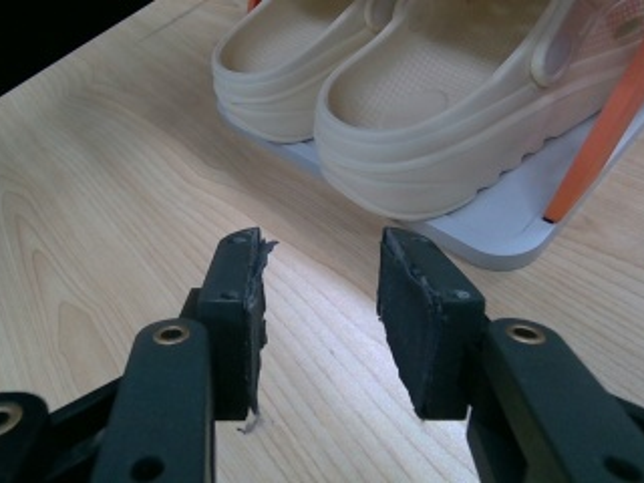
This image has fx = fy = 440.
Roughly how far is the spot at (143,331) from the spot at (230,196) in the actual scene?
21.3 cm
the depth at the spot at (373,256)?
22.8 cm
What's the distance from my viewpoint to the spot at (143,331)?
7.0 cm
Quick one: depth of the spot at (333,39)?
24.3 cm
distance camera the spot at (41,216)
30.4 cm
